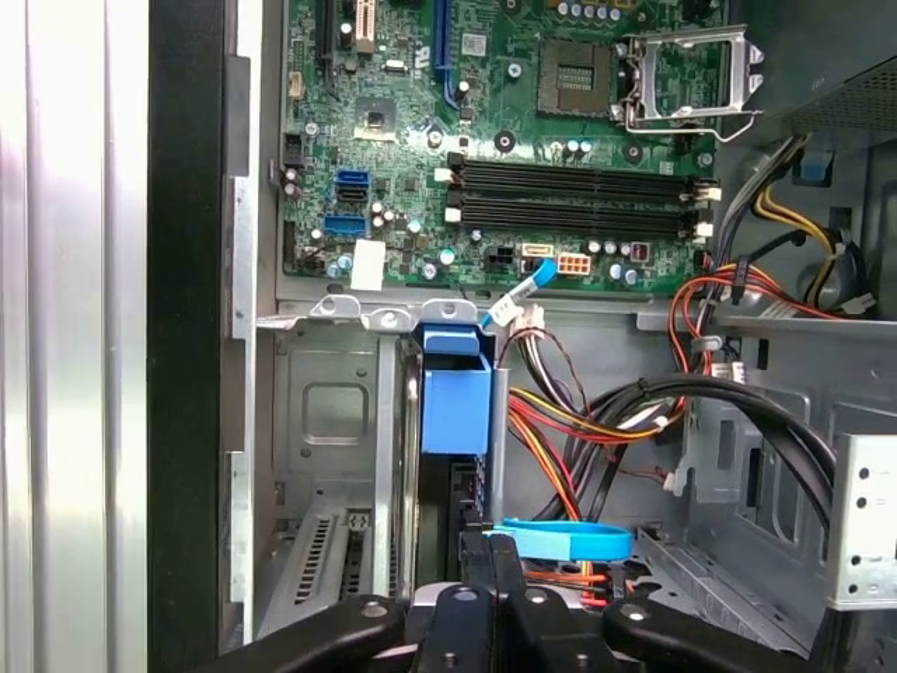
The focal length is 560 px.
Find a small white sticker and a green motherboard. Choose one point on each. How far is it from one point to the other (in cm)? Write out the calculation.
Small white sticker: pixel (471, 41), depth ≈ 30.1 cm
Green motherboard: pixel (409, 90), depth ≈ 29.9 cm
Difference in the image plane ≈ 4.4 cm
Depth difference = 30.1 - 29.9 = 0.2 cm
Total distance = √(difference in the image plane² + depth difference²) = √(4.4² + 0.2²) = 4.4 cm
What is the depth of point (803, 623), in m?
0.244
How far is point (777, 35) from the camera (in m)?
0.282
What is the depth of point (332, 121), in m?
0.295
